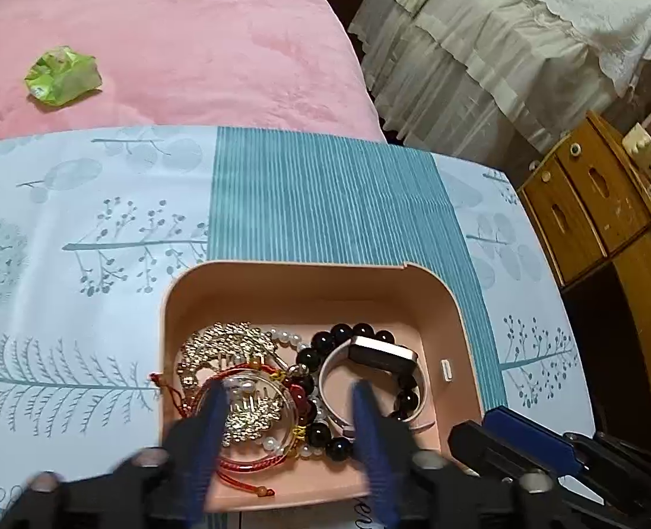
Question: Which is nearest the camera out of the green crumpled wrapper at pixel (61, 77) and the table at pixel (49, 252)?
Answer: The table is nearer.

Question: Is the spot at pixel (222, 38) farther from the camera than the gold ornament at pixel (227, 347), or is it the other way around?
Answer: The spot at pixel (222, 38).

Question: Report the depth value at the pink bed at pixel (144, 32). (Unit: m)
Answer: It's roughly 0.616 meters from the lens.

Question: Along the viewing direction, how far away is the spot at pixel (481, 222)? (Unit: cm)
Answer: Depth: 35.7 centimeters.

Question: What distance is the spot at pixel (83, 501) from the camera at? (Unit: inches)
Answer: Depth: 2.1 inches.

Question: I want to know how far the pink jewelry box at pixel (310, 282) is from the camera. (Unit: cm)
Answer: The depth is 21.9 centimeters.

